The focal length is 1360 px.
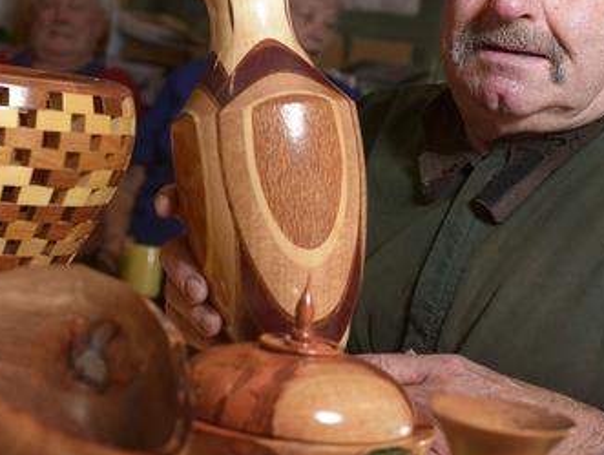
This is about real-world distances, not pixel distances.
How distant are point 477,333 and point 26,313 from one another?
0.92 meters

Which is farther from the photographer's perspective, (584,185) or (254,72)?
(584,185)

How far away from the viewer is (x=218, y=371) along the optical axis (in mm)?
837

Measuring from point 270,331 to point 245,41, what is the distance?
0.22m

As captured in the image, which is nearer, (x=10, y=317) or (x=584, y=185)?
(x=10, y=317)

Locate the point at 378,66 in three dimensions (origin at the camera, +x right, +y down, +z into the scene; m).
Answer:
(0.26, -0.55, 4.65)

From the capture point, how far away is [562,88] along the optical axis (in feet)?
5.25

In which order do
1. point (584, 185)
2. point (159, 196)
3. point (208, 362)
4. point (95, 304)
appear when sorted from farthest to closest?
point (584, 185)
point (159, 196)
point (208, 362)
point (95, 304)

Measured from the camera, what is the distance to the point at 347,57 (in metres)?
4.82

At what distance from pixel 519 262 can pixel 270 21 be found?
0.65m

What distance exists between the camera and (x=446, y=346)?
5.32ft

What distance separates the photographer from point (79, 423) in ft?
2.39

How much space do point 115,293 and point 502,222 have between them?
0.97m

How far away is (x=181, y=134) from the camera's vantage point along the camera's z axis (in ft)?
3.39

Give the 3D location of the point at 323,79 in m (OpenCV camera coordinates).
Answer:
(0.02, -0.11, 1.04)

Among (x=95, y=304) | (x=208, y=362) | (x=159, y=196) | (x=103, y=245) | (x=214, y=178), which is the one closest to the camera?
(x=95, y=304)

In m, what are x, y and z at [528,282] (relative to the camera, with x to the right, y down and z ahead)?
(0.26, 0.06, 1.57)

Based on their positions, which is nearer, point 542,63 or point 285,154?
point 285,154

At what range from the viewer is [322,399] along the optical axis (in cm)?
80

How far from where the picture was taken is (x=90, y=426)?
0.72m

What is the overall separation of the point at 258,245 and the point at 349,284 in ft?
0.26

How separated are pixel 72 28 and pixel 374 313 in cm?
327

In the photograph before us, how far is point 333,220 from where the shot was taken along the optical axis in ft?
3.29
